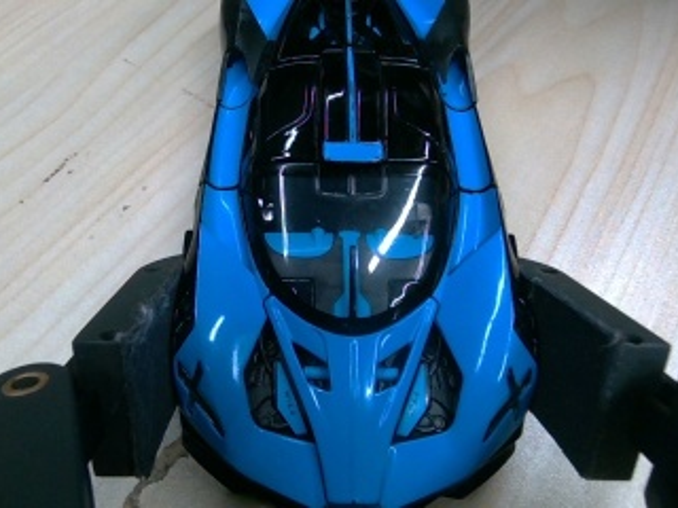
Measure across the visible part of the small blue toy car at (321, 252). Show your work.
Actual span ≈ 5.6 cm
Opposite edges: (187, 252), (513, 252)
Apparent span = 513 - 187 = 326 px
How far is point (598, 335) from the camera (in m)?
0.065
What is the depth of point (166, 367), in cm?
7.8
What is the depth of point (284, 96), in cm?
8.5
